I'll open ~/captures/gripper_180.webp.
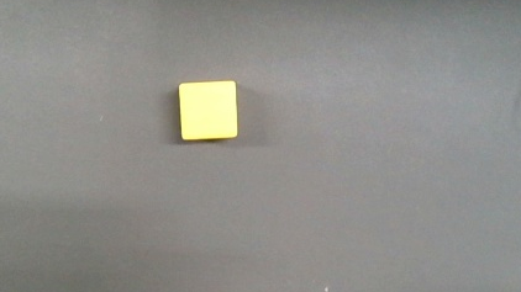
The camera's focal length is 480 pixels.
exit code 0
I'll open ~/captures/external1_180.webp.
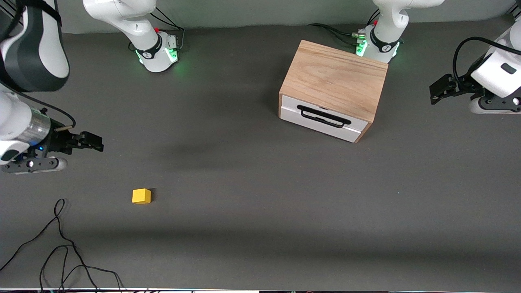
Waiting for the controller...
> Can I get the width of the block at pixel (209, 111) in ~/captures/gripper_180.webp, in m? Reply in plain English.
0.053 metres or so.
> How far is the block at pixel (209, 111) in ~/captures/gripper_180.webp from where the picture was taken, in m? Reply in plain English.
0.425 metres, roughly.
